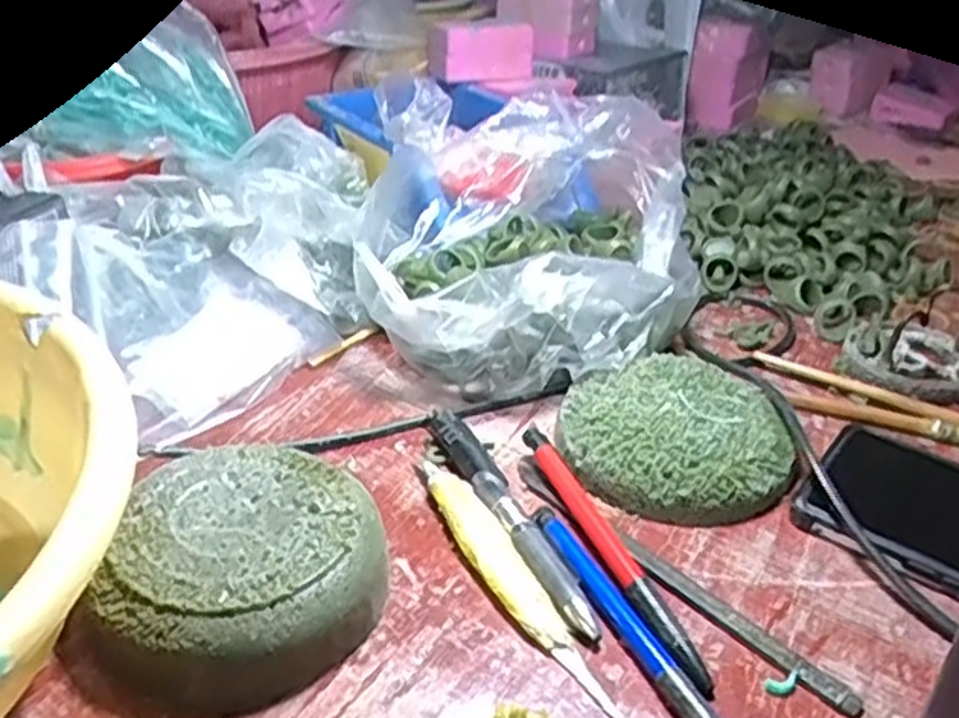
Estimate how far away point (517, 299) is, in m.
0.45
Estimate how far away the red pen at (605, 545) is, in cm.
36.0
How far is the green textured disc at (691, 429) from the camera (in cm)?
42.1
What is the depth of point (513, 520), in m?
0.37
